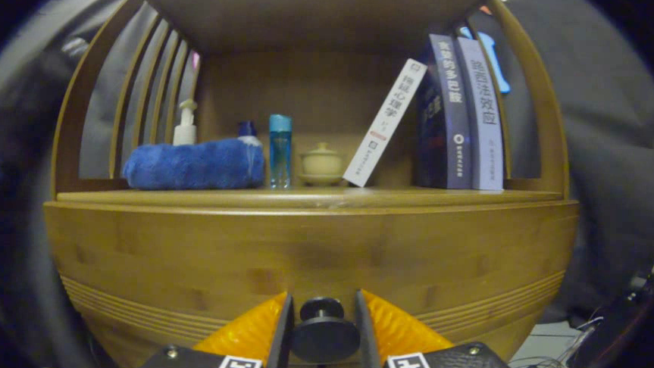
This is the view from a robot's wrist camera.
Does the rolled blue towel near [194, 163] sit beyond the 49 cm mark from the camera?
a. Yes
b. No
b

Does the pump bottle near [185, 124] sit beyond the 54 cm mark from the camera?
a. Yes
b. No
b

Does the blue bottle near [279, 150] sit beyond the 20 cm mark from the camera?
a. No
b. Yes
b

